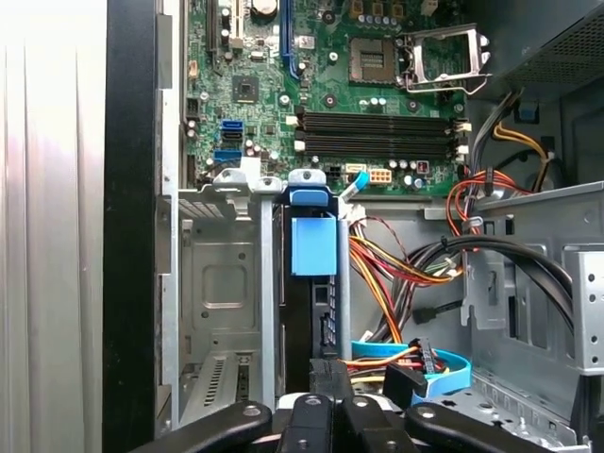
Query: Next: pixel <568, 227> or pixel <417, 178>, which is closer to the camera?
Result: Pixel <568, 227>
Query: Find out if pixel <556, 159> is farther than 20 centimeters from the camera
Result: Yes
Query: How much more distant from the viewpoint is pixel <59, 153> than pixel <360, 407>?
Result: 20.0 centimeters
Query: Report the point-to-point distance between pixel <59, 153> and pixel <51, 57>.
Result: 8.1 centimeters
